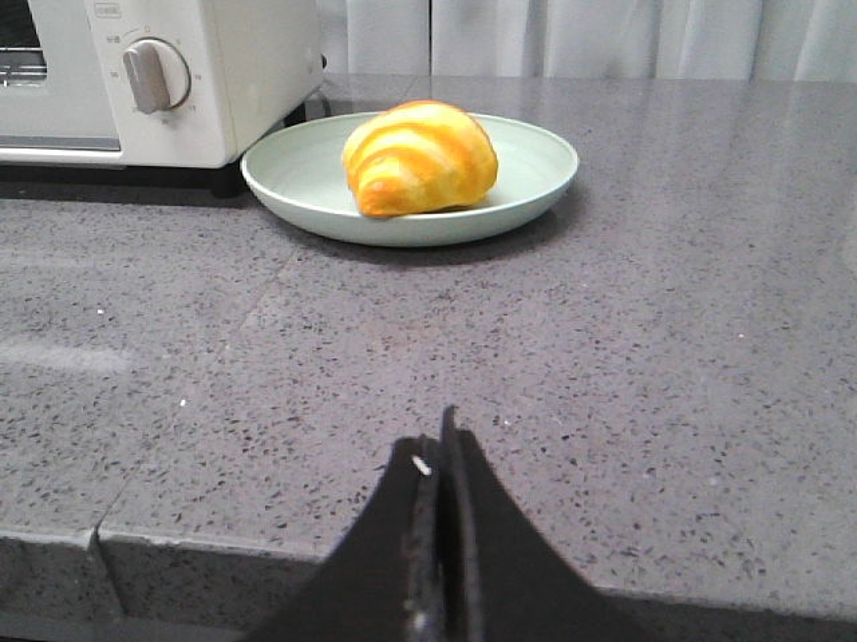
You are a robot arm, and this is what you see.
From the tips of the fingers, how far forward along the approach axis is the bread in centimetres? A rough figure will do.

22 centimetres along the approach axis.

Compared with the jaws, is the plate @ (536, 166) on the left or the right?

Right for the plate.

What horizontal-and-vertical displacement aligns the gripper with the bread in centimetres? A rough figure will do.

Shift 1 centimetre to the left and 3 centimetres up.

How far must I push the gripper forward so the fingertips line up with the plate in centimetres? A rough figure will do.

32 centimetres ahead.

